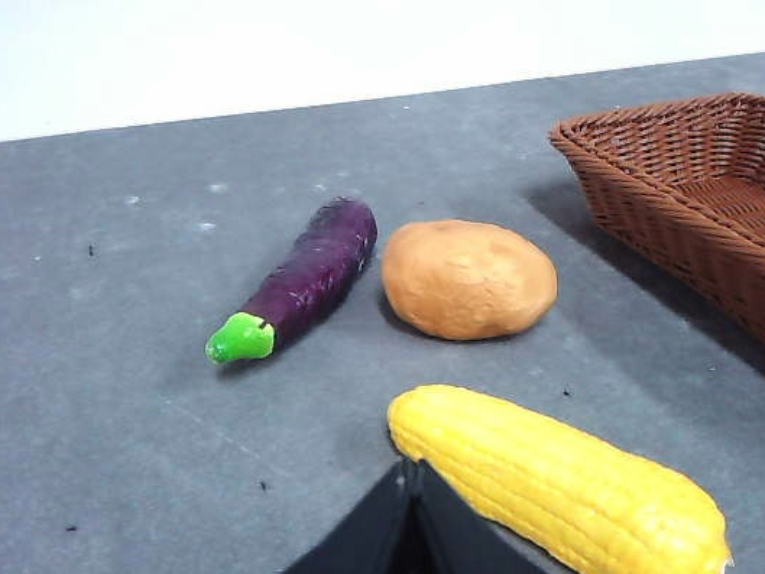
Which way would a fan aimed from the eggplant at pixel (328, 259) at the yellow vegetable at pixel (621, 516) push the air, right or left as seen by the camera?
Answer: right
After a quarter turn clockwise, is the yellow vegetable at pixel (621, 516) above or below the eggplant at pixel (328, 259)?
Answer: below
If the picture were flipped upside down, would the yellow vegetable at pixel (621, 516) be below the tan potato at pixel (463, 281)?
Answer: no
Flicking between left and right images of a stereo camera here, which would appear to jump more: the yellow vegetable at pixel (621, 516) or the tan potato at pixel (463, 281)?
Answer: the yellow vegetable
